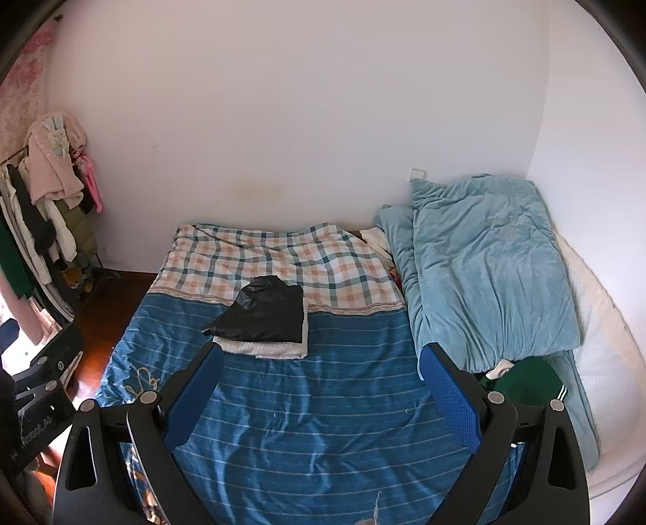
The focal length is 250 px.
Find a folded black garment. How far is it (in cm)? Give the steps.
Pixel: (265, 313)
Edges: (229, 307), (303, 310)
Size in the image = sqrt((303 - 229)^2 + (310 - 307)^2) = 74 px
Real size ≈ 26.1 cm
Depth = focal length * real size / size in the image = 250 * 26.1 / 74 = 88.2 cm
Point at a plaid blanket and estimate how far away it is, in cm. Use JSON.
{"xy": [275, 259], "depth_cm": 120.8}
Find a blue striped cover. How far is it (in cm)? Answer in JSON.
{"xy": [323, 404], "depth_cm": 73.1}
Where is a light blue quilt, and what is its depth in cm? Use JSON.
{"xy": [485, 267], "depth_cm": 108.1}
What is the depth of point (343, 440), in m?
0.648
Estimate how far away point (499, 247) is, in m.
1.112
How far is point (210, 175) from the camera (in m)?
1.199
